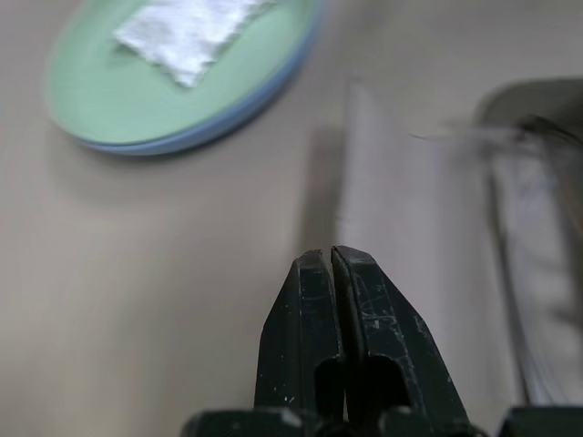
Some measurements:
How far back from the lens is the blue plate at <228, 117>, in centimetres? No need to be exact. Around 21 centimetres.
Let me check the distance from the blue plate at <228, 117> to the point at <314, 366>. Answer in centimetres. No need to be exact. Around 18 centimetres.
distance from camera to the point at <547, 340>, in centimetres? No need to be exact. Around 13 centimetres.
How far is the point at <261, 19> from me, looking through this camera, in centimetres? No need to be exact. Around 25 centimetres.
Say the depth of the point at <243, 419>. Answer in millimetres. Around 51 millimetres.
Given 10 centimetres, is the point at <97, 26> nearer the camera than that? No.
